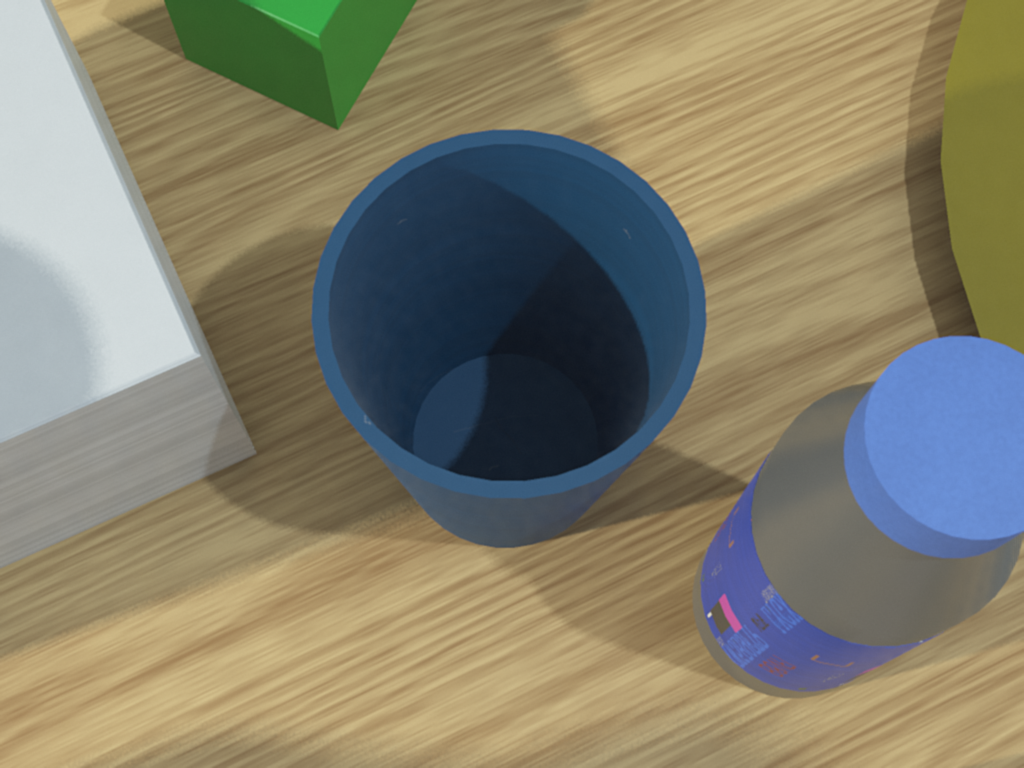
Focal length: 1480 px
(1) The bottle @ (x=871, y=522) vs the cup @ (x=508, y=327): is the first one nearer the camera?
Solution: Yes.
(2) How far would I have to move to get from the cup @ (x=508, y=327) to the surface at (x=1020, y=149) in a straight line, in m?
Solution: It's about 0.135 m.
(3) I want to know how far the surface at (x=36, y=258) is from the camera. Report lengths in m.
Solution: I'd estimate 0.287 m.
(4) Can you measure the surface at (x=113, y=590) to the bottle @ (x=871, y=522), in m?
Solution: Straight line: 0.187 m.
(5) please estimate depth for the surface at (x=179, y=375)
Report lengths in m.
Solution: It's roughly 0.286 m from the lens.
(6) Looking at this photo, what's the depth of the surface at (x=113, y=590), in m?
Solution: It's roughly 0.339 m from the lens.
